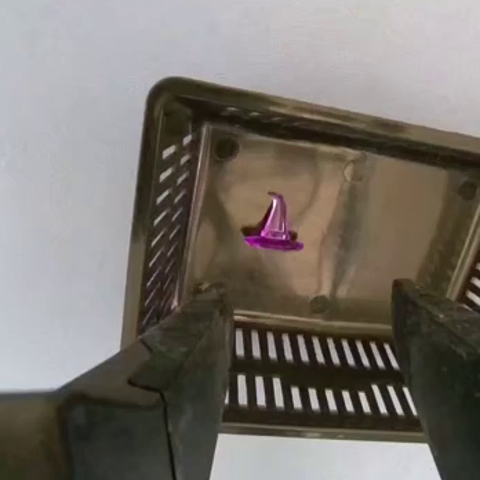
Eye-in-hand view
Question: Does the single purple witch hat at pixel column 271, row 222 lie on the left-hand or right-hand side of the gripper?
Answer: left

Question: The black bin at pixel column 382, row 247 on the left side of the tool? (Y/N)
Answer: N

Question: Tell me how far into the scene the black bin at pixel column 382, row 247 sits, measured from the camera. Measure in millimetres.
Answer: 189 mm

